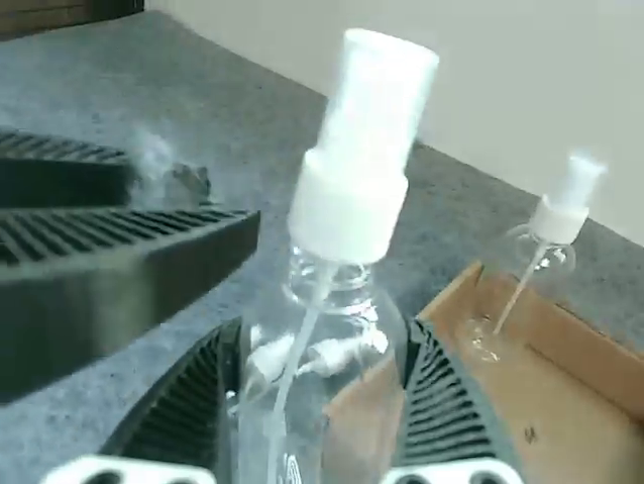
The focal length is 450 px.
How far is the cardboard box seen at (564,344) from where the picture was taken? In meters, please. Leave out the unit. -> 0.277
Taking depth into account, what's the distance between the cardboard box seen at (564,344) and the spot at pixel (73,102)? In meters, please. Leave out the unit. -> 0.481
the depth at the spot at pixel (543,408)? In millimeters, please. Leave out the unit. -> 265
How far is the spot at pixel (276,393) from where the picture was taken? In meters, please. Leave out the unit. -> 0.099
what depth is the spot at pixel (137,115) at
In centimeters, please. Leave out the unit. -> 45.5
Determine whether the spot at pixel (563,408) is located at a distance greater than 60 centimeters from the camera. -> Nope.
